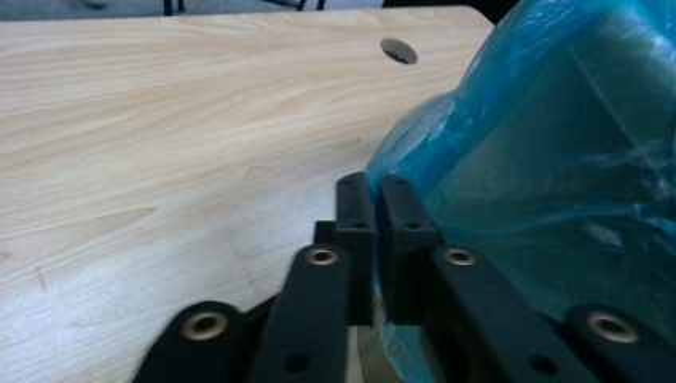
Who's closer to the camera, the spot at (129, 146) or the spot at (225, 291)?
spot at (225, 291)
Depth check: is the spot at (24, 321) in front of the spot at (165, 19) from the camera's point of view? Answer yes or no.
Yes.
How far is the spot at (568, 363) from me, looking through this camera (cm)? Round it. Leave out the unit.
5
